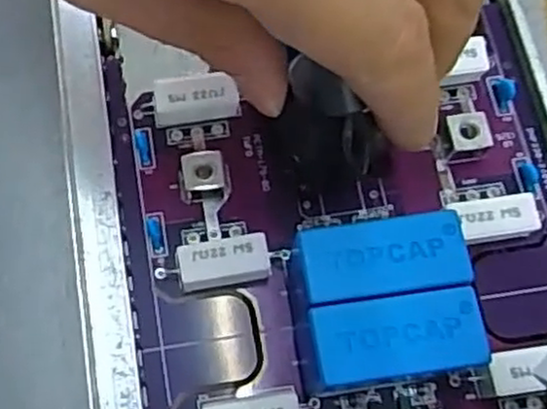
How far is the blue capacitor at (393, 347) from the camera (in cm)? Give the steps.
Edge pixels: (300, 356), (482, 320)
Real span ≈ 4.2 cm
Span in pixels = sqrt((482 - 300)^2 + (356 - 320)^2) = 186 px
Focal length ≈ 740 px
Distance = focal length * real span / span in pixels = 740 * 4.2 / 186 = 16.7 cm
